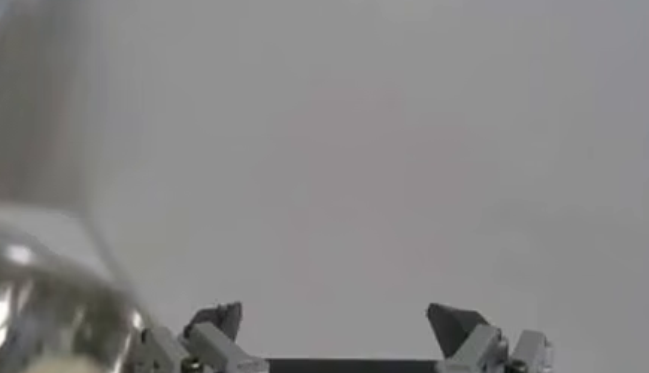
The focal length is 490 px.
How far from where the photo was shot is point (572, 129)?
39.8 cm

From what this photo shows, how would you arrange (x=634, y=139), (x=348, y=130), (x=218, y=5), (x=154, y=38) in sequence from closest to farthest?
(x=634, y=139) → (x=348, y=130) → (x=218, y=5) → (x=154, y=38)

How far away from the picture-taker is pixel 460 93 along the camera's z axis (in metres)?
0.462

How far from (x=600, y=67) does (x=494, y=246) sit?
0.167m

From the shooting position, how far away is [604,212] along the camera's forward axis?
0.380m

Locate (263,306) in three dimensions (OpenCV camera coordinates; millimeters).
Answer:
(-77, 150, 607)

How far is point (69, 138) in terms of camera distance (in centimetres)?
99.6

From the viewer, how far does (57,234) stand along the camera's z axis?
749 millimetres

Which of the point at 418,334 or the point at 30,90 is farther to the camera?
the point at 30,90

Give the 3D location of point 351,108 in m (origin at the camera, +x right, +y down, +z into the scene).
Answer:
(0.029, -0.086, 0.544)

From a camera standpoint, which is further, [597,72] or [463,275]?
[463,275]

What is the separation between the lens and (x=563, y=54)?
40.6 centimetres

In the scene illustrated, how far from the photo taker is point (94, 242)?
0.786 metres

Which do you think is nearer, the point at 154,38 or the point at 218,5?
the point at 218,5

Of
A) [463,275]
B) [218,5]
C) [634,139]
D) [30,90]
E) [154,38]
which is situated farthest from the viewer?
[30,90]

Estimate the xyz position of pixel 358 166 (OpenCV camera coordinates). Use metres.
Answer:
(0.037, -0.022, 0.538)

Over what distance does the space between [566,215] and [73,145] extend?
921mm

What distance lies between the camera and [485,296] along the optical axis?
433 mm

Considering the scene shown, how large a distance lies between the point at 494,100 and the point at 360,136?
15.0 cm

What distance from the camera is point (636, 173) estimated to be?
1.206 feet

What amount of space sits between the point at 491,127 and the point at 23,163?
1.083 m

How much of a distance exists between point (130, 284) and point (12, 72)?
0.764m

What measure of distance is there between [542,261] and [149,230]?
1.971ft
